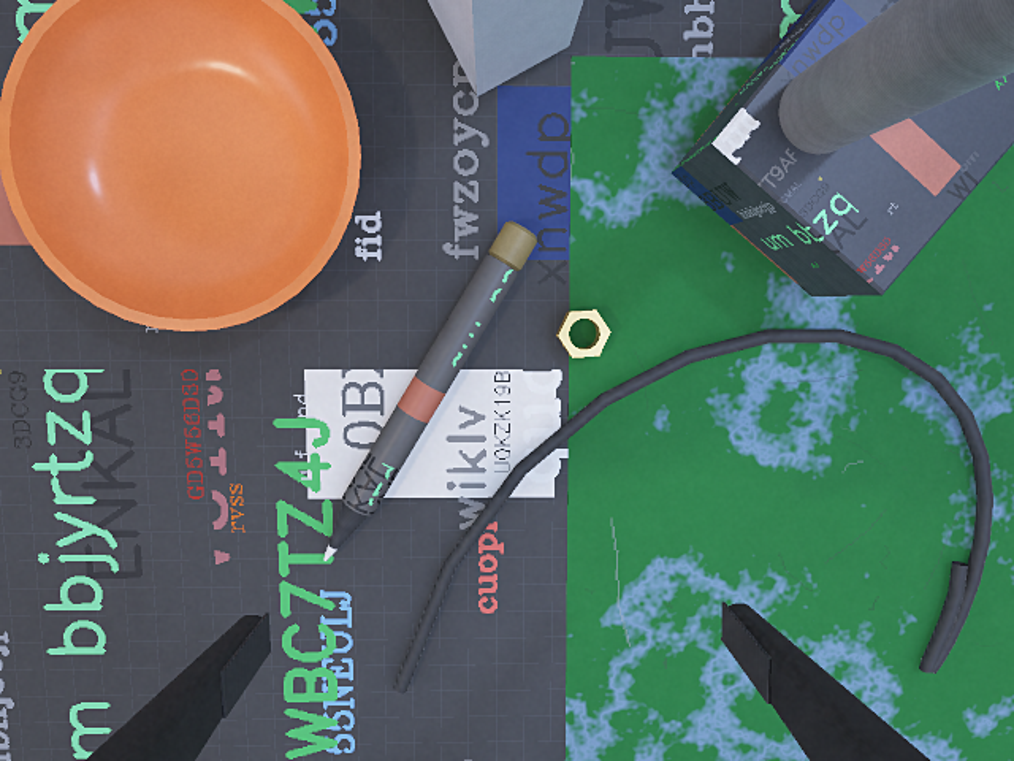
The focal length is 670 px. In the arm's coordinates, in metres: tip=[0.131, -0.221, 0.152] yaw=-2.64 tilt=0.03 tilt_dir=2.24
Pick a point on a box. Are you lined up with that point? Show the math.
Box: pixel (853, 189)
Spot straight below the gripper: (494, 523)
Error right in the picture ≈ 0.084 m
Error up in the picture ≈ 0.090 m
Picture right, in the arm's axes = (cos(yaw), sin(yaw)) = (cos(-2.64), sin(-2.64)) = (-0.877, -0.481)
Picture up, in the arm's axes = (-sin(yaw), cos(yaw)) = (0.481, -0.877)
Move = error right * picture right + error up * picture up = 0.084 * (-0.877, -0.481) + 0.090 * (0.481, -0.877) = (-0.030, -0.119) m
Target = tip + move = (0.131, -0.221) + (-0.030, -0.119) = (0.101, -0.340) m
Distance to move = sqrt((-0.030)^2 + (-0.119)^2) = 0.123 m
Lined up (within 0.02 m)? 0.123 >= 0.02, so no
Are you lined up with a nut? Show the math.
Nut: pixel (599, 333)
Spot straight below the gripper: (494, 523)
Error right in the picture ≈ 0.030 m
Error up in the picture ≈ 0.057 m
Picture right, in the arm's axes = (cos(yaw), sin(yaw)) = (cos(-2.64), sin(-2.64)) = (-0.877, -0.481)
Picture up, in the arm's axes = (-sin(yaw), cos(yaw)) = (0.481, -0.877)
Move = error right * picture right + error up * picture up = 0.030 * (-0.877, -0.481) + 0.057 * (0.481, -0.877) = (0.001, -0.064) m
Target = tip + move = (0.131, -0.221) + (0.001, -0.064) = (0.132, -0.285) m
Distance to move = sqrt(0.001^2 + (-0.064)^2) = 0.064 m
Lined up (within 0.02 m)? 0.064 >= 0.02, so no
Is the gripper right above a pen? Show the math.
Pen: pixel (433, 379)
Spot straight below the gripper: (494, 523)
Error right in the picture ≈ -0.017 m
Error up in the picture ≈ 0.044 m
Picture right, in the arm's axes = (cos(yaw), sin(yaw)) = (cos(-2.64), sin(-2.64)) = (-0.877, -0.481)
Picture up, in the arm's axes = (-sin(yaw), cos(yaw)) = (0.481, -0.877)
Move = error right * picture right + error up * picture up = -0.017 * (-0.877, -0.481) + 0.044 * (0.481, -0.877) = (0.036, -0.030) m
Target = tip + move = (0.131, -0.221) + (0.036, -0.030) = (0.167, -0.251) m
Distance to move = sqrt(0.036^2 + (-0.030)^2) = 0.047 m
Lined up (within 0.02 m)? 0.047 >= 0.02, so no
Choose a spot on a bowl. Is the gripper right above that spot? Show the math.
Bowl: pixel (179, 156)
Spot straight below the gripper: (494, 523)
Error right in the picture ≈ -0.085 m
Error up in the picture ≈ 0.106 m
Picture right, in the arm's axes = (cos(yaw), sin(yaw)) = (cos(-2.64), sin(-2.64)) = (-0.877, -0.481)
Picture up, in the arm's axes = (-sin(yaw), cos(yaw)) = (0.481, -0.877)
Move = error right * picture right + error up * picture up = -0.085 * (-0.877, -0.481) + 0.106 * (0.481, -0.877) = (0.126, -0.052) m
Target = tip + move = (0.131, -0.221) + (0.126, -0.052) = (0.257, -0.273) m
Distance to move = sqrt(0.126^2 + (-0.052)^2) = 0.136 m
Lined up (within 0.02 m)? 0.136 >= 0.02, so no
